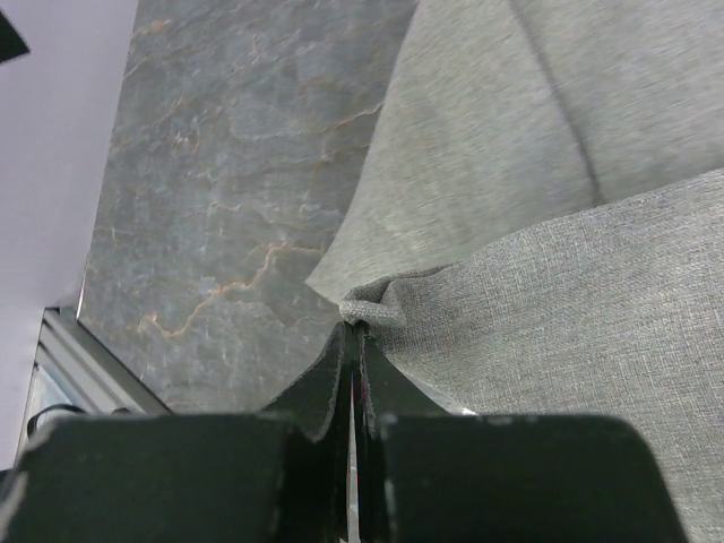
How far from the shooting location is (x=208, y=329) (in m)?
0.358

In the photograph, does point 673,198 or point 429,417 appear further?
point 673,198

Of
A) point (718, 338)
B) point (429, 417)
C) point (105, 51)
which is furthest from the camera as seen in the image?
point (105, 51)

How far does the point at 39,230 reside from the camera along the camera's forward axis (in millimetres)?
511

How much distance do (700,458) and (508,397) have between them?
60 millimetres

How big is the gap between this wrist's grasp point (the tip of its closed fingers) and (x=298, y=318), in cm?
15.8

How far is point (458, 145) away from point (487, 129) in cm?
1.6

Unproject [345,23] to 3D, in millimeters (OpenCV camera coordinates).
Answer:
(-9, -163, 286)

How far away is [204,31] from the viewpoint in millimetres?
376

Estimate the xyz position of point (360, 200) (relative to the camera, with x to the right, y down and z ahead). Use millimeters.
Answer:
(0, -40, 246)

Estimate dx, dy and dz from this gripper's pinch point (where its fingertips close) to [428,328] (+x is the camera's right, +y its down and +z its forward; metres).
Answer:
(0.027, 0.000, 0.013)

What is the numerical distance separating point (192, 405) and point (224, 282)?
109 mm

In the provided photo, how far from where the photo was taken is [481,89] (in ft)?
0.727

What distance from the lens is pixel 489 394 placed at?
16.8cm

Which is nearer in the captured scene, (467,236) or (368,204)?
(467,236)

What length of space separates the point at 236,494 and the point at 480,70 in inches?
9.15

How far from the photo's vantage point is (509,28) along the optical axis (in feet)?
0.686

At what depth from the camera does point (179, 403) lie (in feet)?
1.240

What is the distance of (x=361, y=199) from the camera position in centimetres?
24.5

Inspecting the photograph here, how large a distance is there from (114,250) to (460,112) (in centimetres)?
38.4

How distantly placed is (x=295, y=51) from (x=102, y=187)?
29.1cm

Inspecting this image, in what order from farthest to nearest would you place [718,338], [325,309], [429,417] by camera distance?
[325,309] → [718,338] → [429,417]

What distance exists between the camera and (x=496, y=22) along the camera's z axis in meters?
0.211

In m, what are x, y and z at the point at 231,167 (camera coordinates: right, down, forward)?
(-0.102, -0.083, 0.349)

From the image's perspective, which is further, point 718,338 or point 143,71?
point 143,71

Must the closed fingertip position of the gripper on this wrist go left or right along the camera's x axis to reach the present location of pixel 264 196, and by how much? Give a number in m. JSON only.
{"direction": "left", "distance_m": 0.068}

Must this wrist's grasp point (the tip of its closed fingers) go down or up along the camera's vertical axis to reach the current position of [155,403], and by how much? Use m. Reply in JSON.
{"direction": "down", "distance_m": 0.098}
